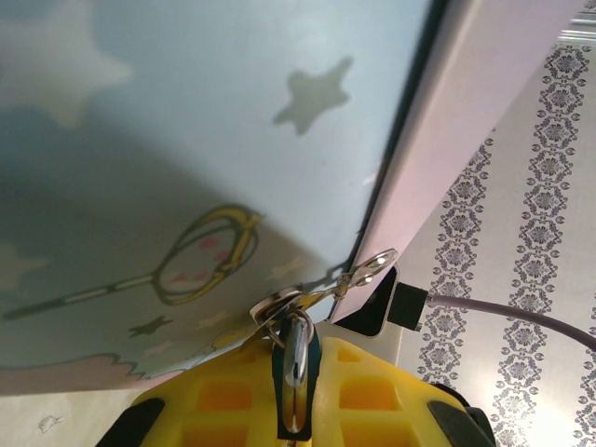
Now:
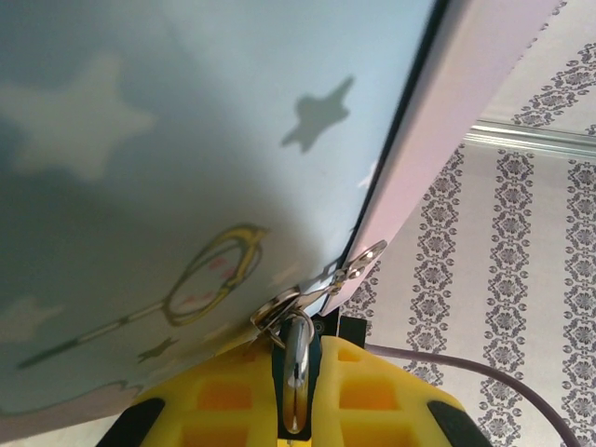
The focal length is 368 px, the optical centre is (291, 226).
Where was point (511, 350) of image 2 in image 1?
[539, 298]
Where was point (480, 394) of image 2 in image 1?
[503, 340]
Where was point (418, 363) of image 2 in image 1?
[441, 312]
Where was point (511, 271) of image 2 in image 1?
[544, 217]
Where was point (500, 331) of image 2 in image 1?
[529, 278]
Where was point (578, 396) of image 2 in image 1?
out of view
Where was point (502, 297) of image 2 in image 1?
[532, 245]
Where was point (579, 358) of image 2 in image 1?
out of view
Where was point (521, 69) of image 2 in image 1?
out of view
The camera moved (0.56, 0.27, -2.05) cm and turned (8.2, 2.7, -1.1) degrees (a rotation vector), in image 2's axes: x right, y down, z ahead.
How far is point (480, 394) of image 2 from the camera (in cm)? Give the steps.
Same point in image 1: (503, 340)
Lens distortion: small
Corrected for the turn = (503, 340) rotated by (-8.2, -2.7, 1.1) degrees = (489, 401)
Shift in x = 489 − 480 = 9 px, too small to triangulate
Depth by eye ≈ 63.1 cm
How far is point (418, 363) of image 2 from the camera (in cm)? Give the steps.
Same point in image 1: (441, 312)
Lens distortion: small
Corrected for the turn = (441, 312) rotated by (-8.2, -2.7, 1.1) degrees = (425, 371)
Shift in y = 371 − 363 = 8 px, too small to triangulate
Depth by eye ≈ 64.9 cm
